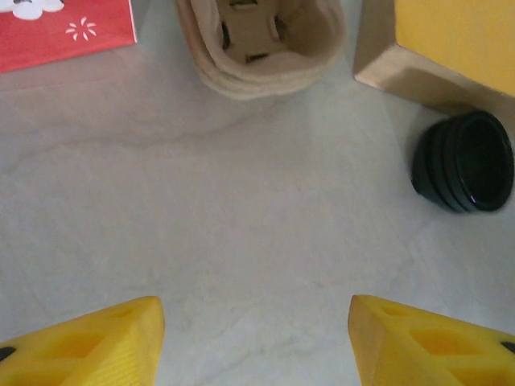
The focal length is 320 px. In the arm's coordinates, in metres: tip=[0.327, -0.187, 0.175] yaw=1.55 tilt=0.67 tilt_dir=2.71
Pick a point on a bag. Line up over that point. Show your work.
Bag: pixel (42, 31)
Spot straight below the gripper: (191, 271)
Error right in the picture: about -0.102 m
Error up in the picture: about 0.153 m
Picture right, in the arm's axes = (cos(yaw), sin(yaw)) = (cos(1.55), sin(1.55)) = (0.021, 1.000)
Picture up, in the arm's axes = (-sin(yaw), cos(yaw)) = (-1.000, 0.021)
Move = error right * picture right + error up * picture up = -0.102 * (0.021, 1.000) + 0.153 * (-1.000, 0.021) = (-0.155, -0.099) m
New position = tip + move = (0.327, -0.187) + (-0.155, -0.099) = (0.172, -0.286) m
Length of the move = sqrt((-0.155)^2 + (-0.099)^2) = 0.184 m
Lined up to begin with (within 0.02 m)? 0.184 >= 0.02, so no
